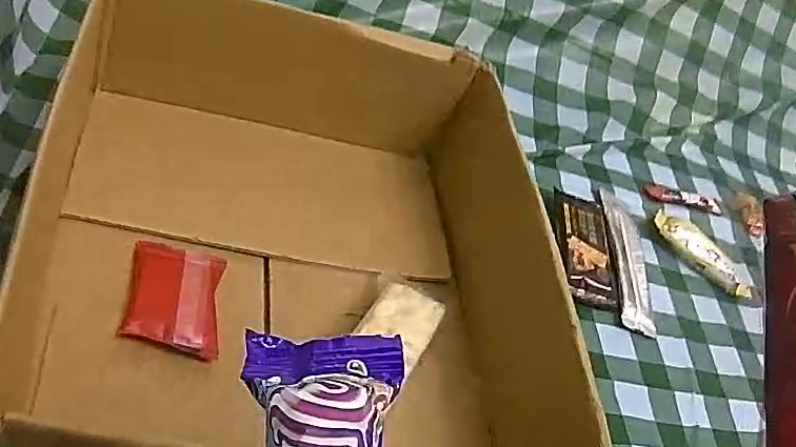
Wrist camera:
Were both items moved onto the same ray from the camera without changing their distances, which would be the occluded one, the red packet at 172,283 or the purple packet at 324,392?
Answer:
The red packet.
Suppose the image were accidentally flipped horizontally. Would the red packet at 172,283 then show up to the left or right of the purple packet at 324,392?
Answer:
Right.
Imagine walking toward the camera from a point far beyond both objects along its line of sight. Which would you reach first, the purple packet at 324,392 or the red packet at 172,283?
Answer:
The red packet.
After a quarter turn clockwise of the image, which of the red packet at 172,283 or the purple packet at 324,392 lies closer to the right edge?
Answer:
The red packet.
Sweeping your eyes across from the left edge, would the red packet at 172,283 be seen before or after the midpoint?
Answer:
Before.
